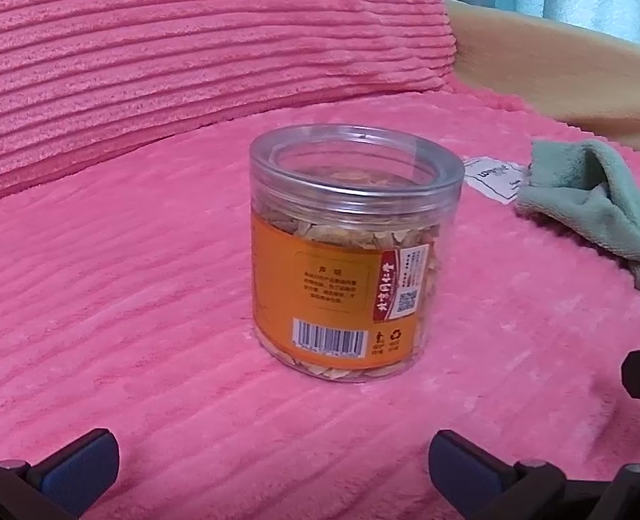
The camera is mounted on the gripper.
In the real scene, the ribbed pink seat cushion at x=80, y=353 and the crumpled green cloth at x=618, y=223 are separated by 12.6 inches, point to point.
The distance between the lens and pixel x=249, y=21 is 17.7 inches.
Between pixel x=297, y=137 and pixel x=585, y=329, the distance is 6.8 inches.
Relative to pixel x=585, y=329, the pink back cushion at x=47, y=61 is further back by 4.5 inches.
A straight line from pixel x=635, y=73 to the pink back cushion at x=47, y=61 would be 25.6 inches long.
Between the ribbed pink seat cushion at x=80, y=353 and the crumpled green cloth at x=618, y=223, the one lying at greater depth is the crumpled green cloth.
